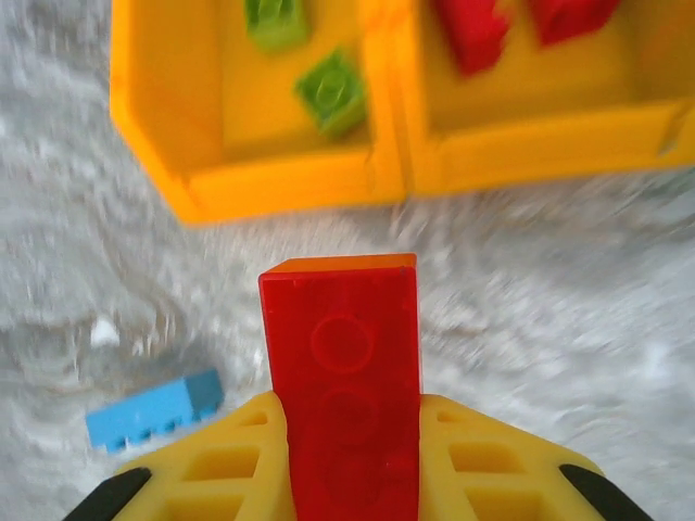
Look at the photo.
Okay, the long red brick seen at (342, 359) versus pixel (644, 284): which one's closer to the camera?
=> the long red brick seen at (342, 359)
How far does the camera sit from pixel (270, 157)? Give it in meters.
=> 0.244 meters
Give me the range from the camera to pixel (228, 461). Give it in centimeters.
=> 7.1 centimeters
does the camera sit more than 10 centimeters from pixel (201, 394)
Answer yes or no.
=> yes
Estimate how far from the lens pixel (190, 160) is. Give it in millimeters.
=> 219 millimeters
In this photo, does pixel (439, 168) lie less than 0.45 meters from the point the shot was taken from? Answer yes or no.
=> yes
